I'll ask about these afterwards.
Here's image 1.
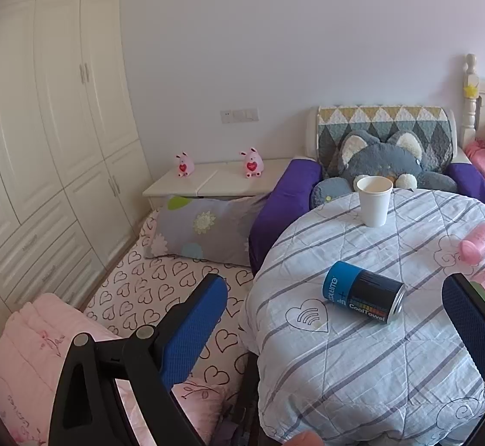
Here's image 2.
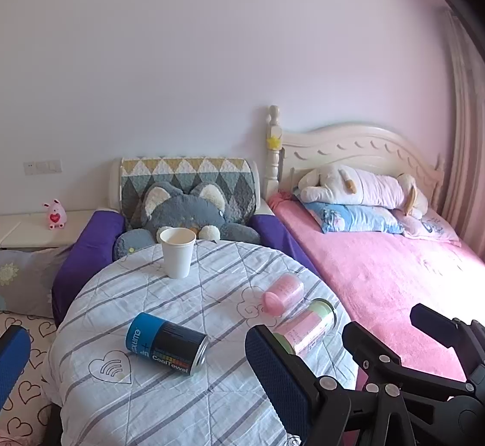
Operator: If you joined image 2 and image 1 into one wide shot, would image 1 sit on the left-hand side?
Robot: Yes
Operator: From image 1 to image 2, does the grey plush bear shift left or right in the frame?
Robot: Left
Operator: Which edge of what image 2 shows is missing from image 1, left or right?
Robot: Right
